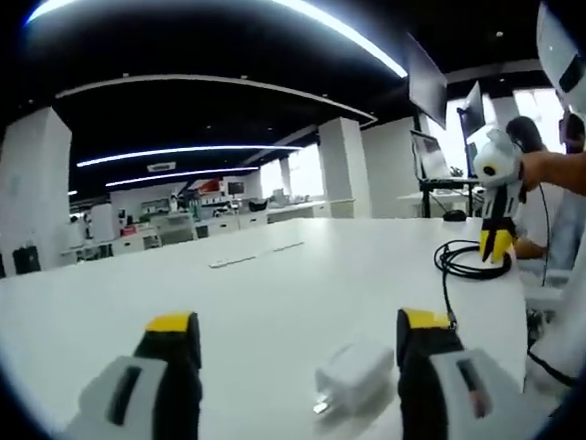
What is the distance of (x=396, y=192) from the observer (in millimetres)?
5073

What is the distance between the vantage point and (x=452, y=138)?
3390 millimetres

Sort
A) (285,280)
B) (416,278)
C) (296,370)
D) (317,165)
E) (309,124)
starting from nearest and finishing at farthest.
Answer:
(296,370), (416,278), (285,280), (309,124), (317,165)

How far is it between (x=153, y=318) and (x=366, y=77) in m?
4.000

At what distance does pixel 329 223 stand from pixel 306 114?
13.564 ft

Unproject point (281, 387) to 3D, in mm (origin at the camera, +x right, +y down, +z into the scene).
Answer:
(-10, 135, 130)

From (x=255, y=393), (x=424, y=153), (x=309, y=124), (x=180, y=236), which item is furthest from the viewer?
(x=309, y=124)

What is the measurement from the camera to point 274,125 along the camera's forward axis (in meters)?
4.628

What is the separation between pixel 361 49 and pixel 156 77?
278.6 cm

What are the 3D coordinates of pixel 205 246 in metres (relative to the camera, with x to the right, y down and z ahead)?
(-0.359, 0.109, 0.804)

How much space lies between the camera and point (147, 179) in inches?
202.66

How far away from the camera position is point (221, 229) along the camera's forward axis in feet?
8.064

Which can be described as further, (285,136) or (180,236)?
(285,136)

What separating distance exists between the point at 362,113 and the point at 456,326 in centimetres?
510.0

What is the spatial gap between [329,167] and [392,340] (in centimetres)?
510.1

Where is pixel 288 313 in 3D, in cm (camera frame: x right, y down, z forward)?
(-0.7, 12.1, 25.4)

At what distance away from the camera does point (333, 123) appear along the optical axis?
4.642 m

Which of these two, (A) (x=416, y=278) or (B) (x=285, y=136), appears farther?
(B) (x=285, y=136)

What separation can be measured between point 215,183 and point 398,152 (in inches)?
207.08

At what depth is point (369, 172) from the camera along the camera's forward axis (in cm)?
567.2

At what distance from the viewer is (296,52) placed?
2164 millimetres

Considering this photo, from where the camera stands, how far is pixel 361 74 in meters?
2.778

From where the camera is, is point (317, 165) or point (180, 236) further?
point (317, 165)
